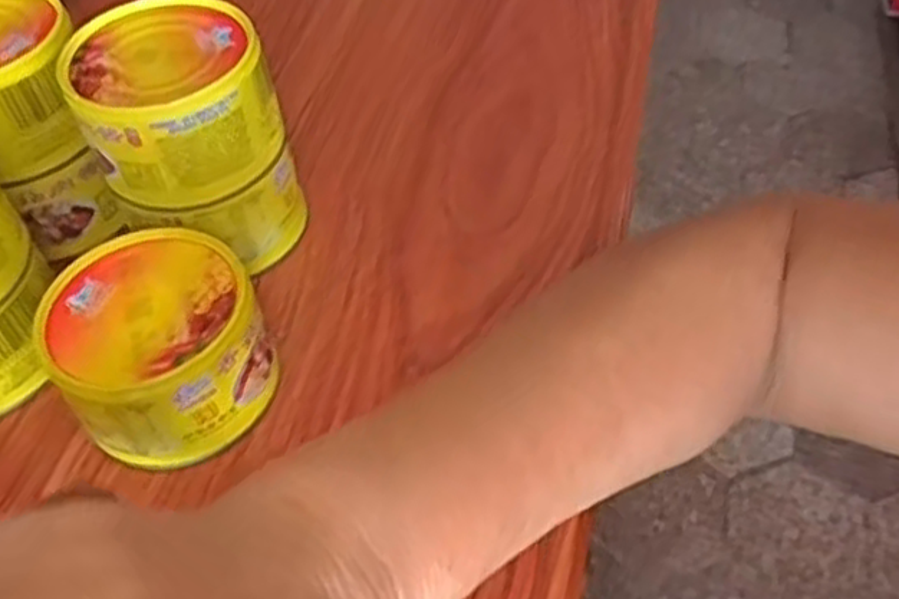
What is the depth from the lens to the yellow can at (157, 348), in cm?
33.1
